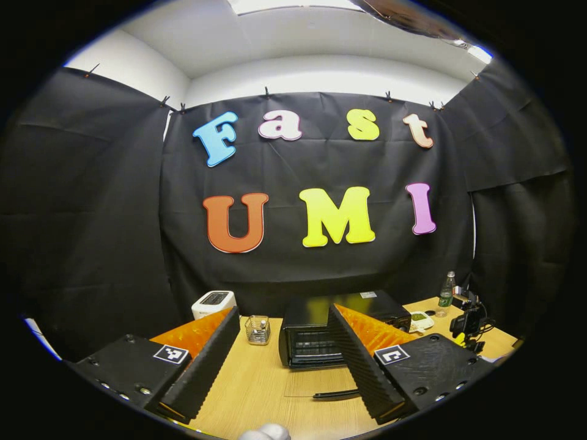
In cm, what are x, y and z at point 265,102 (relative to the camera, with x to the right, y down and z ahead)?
(-14.5, -72.7, 87.9)

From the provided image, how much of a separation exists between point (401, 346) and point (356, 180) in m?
0.847

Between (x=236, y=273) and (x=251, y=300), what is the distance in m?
0.158

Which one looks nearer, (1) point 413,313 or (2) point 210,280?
(1) point 413,313

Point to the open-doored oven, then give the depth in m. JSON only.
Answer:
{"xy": [321, 336], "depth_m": 0.494}

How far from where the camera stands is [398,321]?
1.128ft

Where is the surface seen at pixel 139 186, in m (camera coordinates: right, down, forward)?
(-0.686, -0.178, 0.663)

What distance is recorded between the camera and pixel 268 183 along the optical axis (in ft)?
2.735

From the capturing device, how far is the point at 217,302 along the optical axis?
55.0 cm

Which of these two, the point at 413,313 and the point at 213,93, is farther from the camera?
the point at 213,93

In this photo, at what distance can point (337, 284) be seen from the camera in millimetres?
780

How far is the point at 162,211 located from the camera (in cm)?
78.7

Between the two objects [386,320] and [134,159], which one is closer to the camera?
[386,320]

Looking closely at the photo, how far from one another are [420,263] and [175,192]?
1251 millimetres

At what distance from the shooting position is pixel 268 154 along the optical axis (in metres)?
0.847

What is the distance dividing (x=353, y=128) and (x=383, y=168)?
0.925 ft

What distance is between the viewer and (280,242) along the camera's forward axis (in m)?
0.803

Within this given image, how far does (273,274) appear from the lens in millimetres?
792
